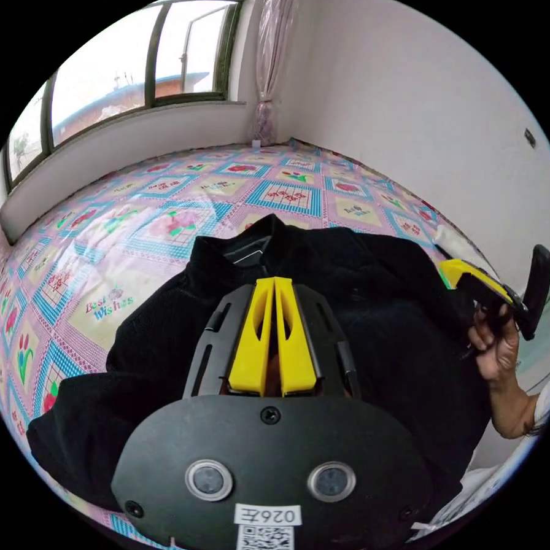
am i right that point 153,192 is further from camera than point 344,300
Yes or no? Yes.
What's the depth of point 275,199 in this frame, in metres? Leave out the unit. 0.584
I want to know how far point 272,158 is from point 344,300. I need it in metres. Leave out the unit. 1.040
